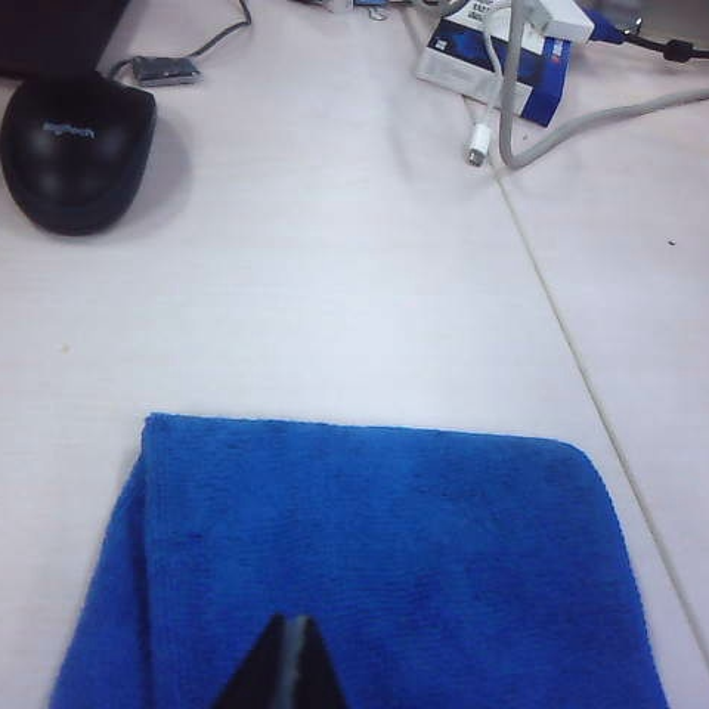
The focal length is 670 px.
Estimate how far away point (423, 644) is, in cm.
19.5
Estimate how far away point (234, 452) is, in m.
0.22
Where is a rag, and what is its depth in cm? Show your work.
Position in the image: (361, 576)
Edges: (99, 561), (629, 561)
Span in pixels = 629 - 99 = 530 px
Actual span ≈ 16.8 cm
Distance from the camera = focal length × actual span / span in pixels = 670 × 16.8 / 530 = 21.2 cm
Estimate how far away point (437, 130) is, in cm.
42.4
